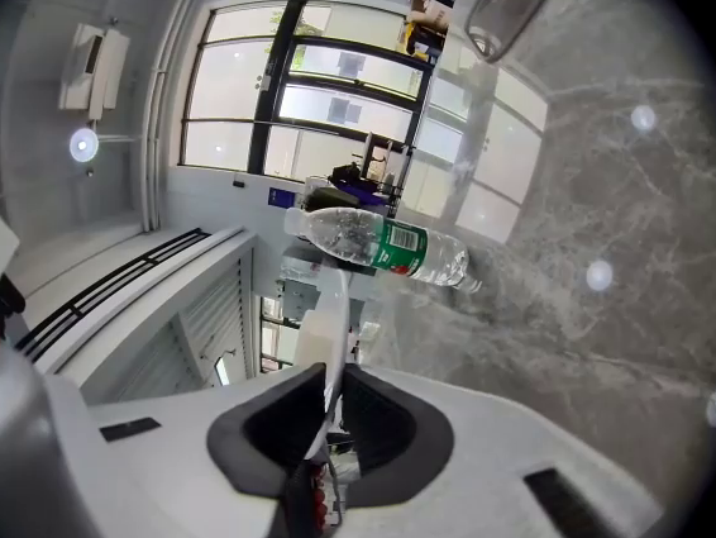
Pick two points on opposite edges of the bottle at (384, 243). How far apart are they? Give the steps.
Actual span ~ 5.5 cm
Edges: (378, 267), (391, 220)
Span in the image = sqrt((391 - 378)**2 + (267 - 220)**2) = 49 px
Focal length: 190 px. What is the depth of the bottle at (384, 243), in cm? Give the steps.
Depth = focal length * actual span / span in the image = 190 * 5.5 / 49 = 21.3 cm
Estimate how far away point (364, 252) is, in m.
0.213
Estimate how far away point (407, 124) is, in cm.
270.3
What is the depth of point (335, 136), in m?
2.937
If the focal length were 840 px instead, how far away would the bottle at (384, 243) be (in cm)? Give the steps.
Depth = focal length * actual span / span in the image = 840 * 5.5 / 49 = 94.3 cm
